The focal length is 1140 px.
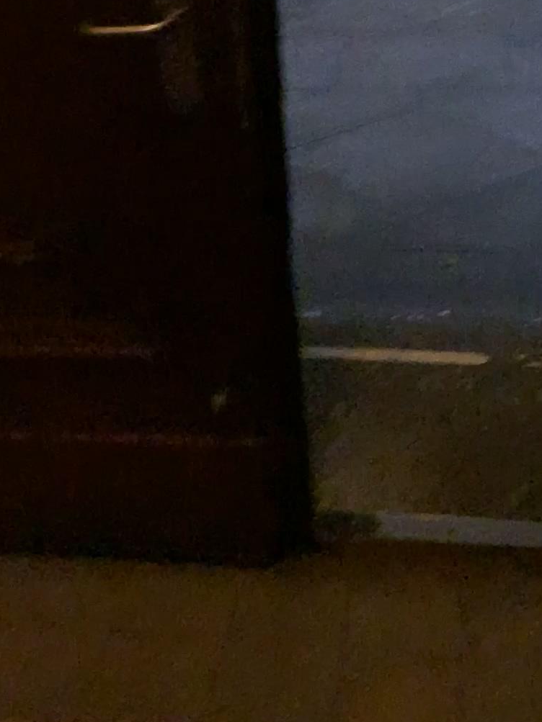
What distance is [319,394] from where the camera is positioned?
8.41 feet

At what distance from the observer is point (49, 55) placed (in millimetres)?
1673

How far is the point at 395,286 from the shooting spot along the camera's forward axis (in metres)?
4.50

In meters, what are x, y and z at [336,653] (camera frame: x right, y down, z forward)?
(0.11, 0.49, 1.98)

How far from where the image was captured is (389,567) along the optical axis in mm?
2132

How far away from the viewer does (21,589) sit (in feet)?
7.08

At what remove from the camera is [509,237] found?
472cm

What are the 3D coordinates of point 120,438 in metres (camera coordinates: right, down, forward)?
(-0.26, 0.13, 2.04)

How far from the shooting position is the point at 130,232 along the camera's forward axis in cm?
182

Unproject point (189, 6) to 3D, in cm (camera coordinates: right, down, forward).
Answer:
(-12, -50, 159)

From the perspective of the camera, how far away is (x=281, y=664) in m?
1.97

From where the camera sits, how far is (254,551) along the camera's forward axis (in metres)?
2.14
